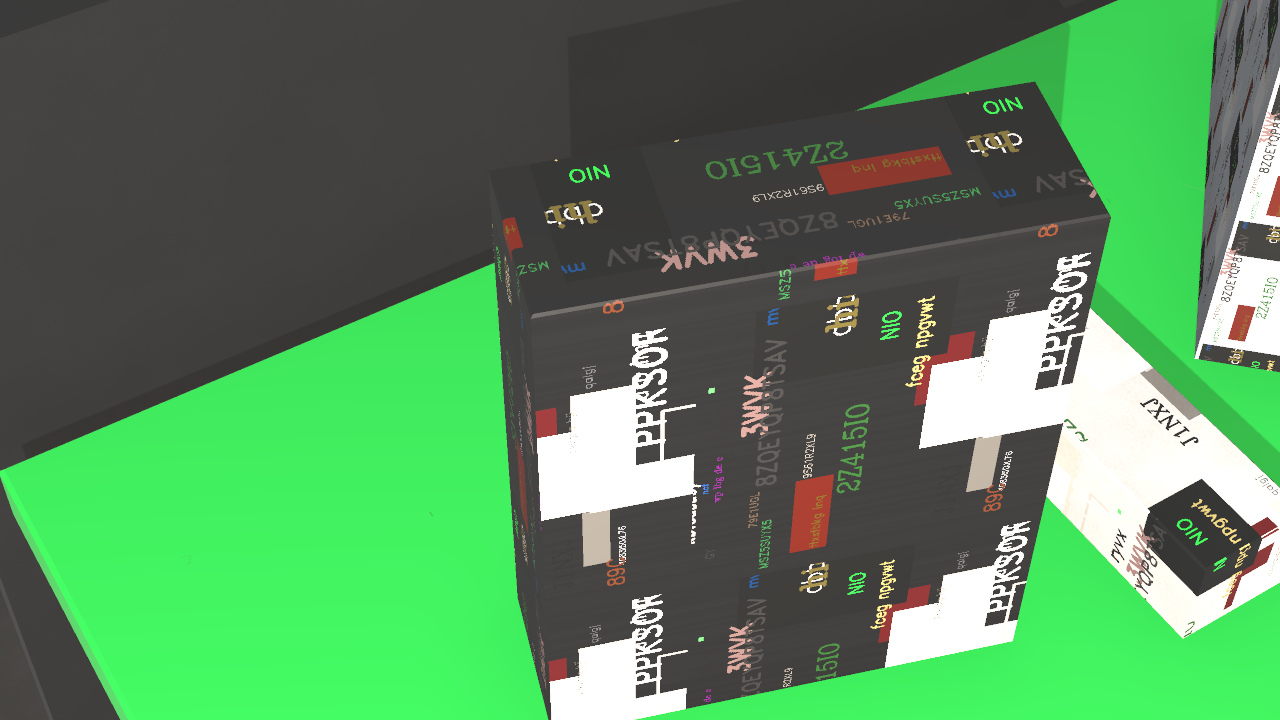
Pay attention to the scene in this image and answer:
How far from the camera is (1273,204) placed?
0.753 meters

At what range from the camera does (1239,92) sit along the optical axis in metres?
0.814

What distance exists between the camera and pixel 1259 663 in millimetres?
725

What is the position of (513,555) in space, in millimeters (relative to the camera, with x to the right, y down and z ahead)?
(-45, 69, 755)

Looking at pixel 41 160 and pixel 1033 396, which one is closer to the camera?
pixel 1033 396

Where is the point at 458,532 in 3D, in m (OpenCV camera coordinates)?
(-0.065, 0.062, 0.762)

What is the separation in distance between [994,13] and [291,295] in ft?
1.155

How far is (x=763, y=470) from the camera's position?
2.052 ft

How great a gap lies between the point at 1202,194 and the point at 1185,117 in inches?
1.88

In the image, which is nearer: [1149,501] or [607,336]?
[607,336]

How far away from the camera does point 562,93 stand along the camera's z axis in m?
0.854

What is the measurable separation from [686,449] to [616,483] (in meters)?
0.023

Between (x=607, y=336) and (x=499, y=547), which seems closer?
(x=607, y=336)

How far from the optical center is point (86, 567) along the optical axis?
75.1cm

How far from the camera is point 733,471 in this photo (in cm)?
62.2

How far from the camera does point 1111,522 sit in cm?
74.1

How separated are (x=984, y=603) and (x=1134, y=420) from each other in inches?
3.59
